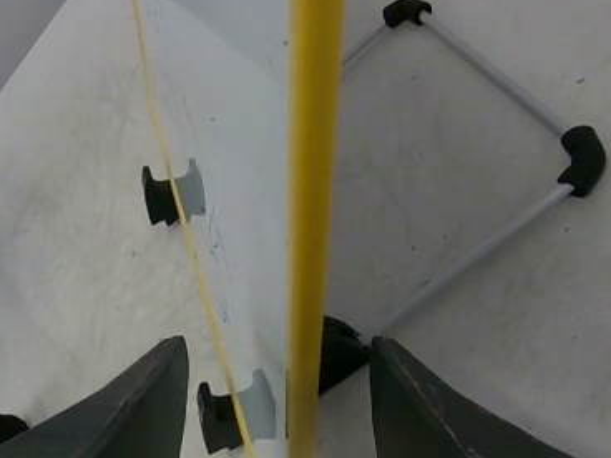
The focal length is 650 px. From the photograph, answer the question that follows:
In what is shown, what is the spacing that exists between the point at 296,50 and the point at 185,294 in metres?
0.264

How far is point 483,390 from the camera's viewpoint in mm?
210

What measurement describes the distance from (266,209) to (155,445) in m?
0.045

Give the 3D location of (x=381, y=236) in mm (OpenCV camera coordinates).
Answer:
(31, 3, 269)

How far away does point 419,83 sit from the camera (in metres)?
0.302

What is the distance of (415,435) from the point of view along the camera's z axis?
0.097 metres

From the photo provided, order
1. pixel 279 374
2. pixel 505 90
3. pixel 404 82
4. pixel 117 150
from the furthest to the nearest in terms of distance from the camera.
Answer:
pixel 117 150, pixel 404 82, pixel 505 90, pixel 279 374

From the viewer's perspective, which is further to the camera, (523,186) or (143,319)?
(143,319)

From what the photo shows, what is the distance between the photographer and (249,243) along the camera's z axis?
0.459ft

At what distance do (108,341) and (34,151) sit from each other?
26.5 centimetres

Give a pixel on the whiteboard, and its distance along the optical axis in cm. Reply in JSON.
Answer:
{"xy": [316, 123], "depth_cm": 8.3}

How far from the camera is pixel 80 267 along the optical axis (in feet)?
1.328

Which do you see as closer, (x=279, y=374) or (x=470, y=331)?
(x=279, y=374)

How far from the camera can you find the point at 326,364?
0.241 m

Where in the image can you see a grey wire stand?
(479, 190)

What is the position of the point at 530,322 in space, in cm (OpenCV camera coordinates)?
(7.4, 3.1, 21.3)

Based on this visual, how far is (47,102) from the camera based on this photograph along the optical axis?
1.926 ft

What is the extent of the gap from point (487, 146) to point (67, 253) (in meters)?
0.287

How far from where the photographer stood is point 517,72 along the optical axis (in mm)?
271
